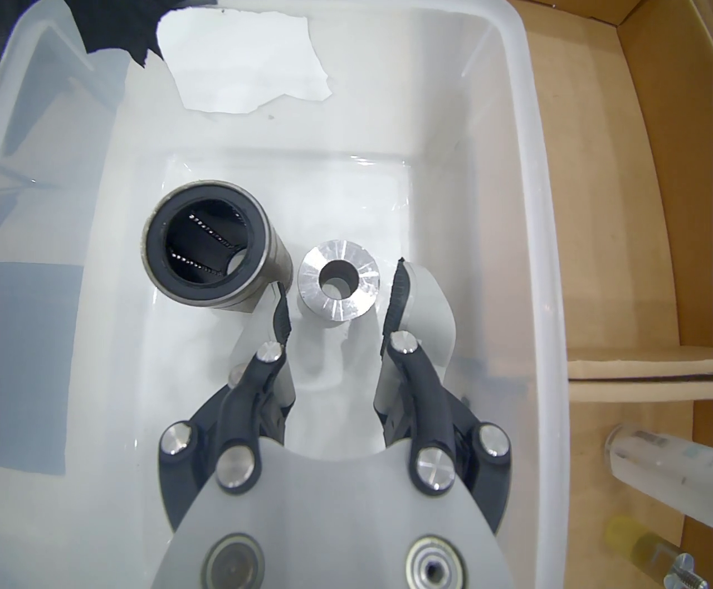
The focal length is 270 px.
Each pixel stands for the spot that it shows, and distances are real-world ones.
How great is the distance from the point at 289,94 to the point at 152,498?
0.817 feet

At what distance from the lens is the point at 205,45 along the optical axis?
0.111 m

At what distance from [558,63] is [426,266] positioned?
224 millimetres

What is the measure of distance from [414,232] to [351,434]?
0.452 ft

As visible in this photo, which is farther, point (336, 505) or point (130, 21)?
point (130, 21)

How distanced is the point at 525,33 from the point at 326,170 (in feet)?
0.415

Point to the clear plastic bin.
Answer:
[502, 168]

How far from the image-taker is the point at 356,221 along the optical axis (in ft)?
0.601

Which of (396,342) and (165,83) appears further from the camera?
(165,83)

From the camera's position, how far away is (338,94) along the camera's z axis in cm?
13.8

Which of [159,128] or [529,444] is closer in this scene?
[529,444]

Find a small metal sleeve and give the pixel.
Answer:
(337,286)

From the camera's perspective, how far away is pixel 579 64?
21.0 centimetres

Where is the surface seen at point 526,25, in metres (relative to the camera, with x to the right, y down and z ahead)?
(0.157, -0.229, 0.213)

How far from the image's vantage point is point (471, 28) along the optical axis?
0.102 m

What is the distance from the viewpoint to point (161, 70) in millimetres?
121

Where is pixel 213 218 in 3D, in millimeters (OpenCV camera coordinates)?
(-63, -30, 122)

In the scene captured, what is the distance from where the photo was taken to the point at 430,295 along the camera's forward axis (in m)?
0.105

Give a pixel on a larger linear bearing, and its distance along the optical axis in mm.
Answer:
(208, 241), 134 mm

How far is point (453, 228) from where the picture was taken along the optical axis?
13.7 cm
